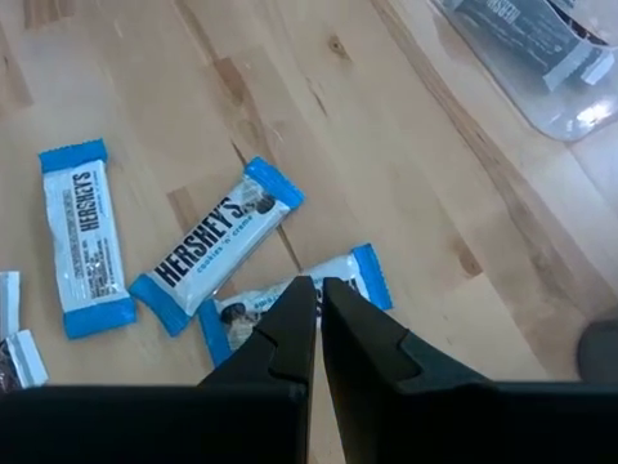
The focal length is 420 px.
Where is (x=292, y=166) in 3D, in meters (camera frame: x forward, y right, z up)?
(0.227, -0.009, 0.035)

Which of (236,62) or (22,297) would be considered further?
(236,62)

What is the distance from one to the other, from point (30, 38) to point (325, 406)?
256 mm

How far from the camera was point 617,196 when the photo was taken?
24.7 centimetres

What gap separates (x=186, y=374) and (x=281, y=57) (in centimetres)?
18.1

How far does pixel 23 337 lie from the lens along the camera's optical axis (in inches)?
7.26

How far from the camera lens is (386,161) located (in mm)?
235

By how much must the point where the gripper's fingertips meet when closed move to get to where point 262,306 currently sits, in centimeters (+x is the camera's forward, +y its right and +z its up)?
(8.2, -2.6, -1.6)

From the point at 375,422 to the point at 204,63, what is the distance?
22.5 cm

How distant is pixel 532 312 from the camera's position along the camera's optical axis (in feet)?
0.727

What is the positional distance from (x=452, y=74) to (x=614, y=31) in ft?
0.393

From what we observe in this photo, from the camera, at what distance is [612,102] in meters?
0.263

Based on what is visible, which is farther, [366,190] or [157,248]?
[366,190]

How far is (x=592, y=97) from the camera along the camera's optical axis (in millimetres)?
262

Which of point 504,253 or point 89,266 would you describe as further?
point 504,253

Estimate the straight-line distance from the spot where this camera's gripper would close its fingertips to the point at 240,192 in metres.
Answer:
0.114

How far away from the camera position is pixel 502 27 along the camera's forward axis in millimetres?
253

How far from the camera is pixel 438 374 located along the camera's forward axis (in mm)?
61

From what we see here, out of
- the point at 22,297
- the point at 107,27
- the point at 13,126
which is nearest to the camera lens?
the point at 22,297

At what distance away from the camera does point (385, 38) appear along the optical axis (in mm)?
257

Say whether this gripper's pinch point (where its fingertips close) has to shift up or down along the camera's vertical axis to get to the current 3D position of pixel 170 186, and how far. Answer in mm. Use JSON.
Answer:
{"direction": "up", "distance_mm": 42}

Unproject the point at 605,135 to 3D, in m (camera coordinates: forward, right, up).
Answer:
(0.257, 0.177, 0.057)

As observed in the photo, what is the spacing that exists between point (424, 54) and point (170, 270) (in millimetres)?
195

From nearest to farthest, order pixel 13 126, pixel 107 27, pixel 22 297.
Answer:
1. pixel 22 297
2. pixel 13 126
3. pixel 107 27

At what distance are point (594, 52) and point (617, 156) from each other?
0.206 feet

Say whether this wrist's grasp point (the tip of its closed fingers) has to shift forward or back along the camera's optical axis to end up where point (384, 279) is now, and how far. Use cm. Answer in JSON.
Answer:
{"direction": "forward", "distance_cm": 10.7}

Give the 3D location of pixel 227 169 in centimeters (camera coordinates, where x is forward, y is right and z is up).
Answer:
(22.2, -4.4, 3.3)
